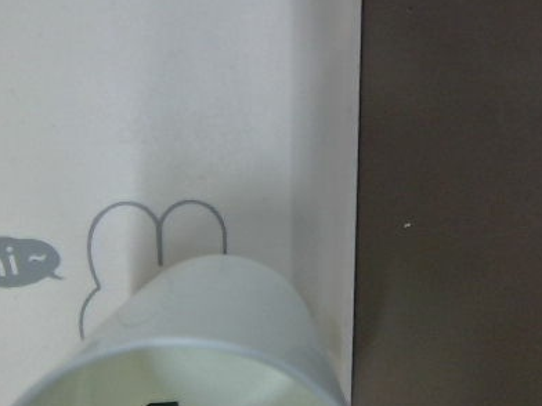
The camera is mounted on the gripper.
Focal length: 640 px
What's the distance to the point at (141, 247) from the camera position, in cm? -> The point at (141, 247) sits about 20.2 centimeters away.
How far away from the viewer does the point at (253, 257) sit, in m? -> It's roughly 0.202 meters from the lens.
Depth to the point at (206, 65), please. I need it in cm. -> Around 18.8 centimeters.
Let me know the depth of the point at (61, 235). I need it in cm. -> The depth is 20.2 centimeters.
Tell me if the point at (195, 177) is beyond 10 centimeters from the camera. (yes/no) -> Yes.
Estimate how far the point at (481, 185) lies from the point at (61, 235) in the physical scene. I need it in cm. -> ~13.0 centimeters
